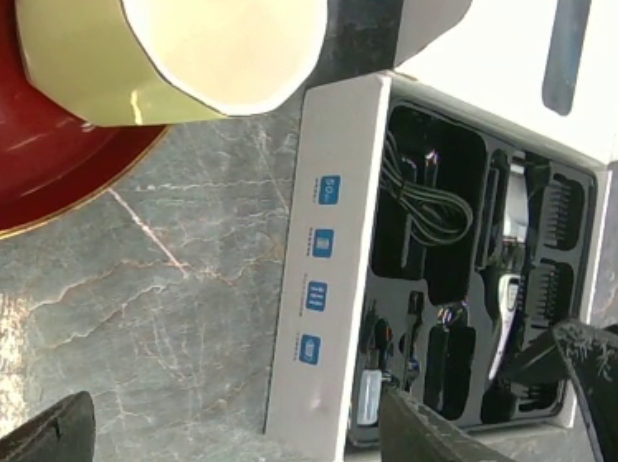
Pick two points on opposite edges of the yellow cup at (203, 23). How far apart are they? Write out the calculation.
Physical size ≈ 11.0 cm
Opposite edges: (19, 23), (324, 23)
Size in the image = 324 − 19 = 305 px
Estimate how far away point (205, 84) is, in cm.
19.5
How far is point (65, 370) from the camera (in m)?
0.307
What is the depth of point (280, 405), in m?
0.379
